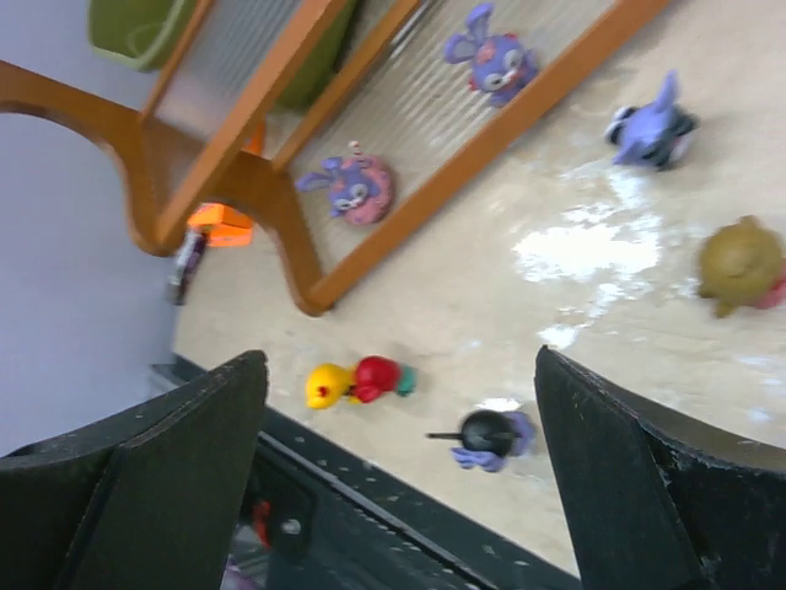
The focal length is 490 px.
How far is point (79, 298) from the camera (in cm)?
61.9
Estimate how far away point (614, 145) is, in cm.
30.0
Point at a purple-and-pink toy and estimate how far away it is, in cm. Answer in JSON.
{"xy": [359, 181], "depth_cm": 38.4}
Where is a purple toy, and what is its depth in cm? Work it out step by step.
Pixel: (504, 66)
Endpoints: (472, 72), (513, 34)
Size in pixels = √((513 − 472)² + (72 − 34)²) = 56 px
Physical size ≈ 3.4 cm
Distance = focal length × physical size / size in pixels = 490 × 3.4 / 56 = 29.8 cm
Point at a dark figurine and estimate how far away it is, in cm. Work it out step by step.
Pixel: (493, 436)
Endpoints: (471, 413), (499, 470)
Size in pixels = √((499 − 471)² + (470 − 413)²) = 64 px
Physical size ≈ 3.7 cm
Distance = focal length × physical size / size in pixels = 490 × 3.7 / 64 = 28.3 cm
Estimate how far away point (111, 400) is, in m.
0.668
